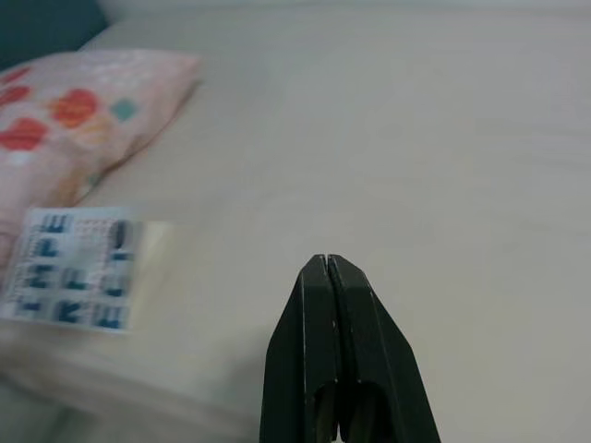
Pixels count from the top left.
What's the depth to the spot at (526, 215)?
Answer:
359 millimeters.
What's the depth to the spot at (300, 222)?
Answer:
417 millimeters.
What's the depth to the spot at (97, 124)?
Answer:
555 millimeters.
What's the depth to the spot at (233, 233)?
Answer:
426 millimeters.
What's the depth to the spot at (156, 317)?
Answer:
374 millimeters.
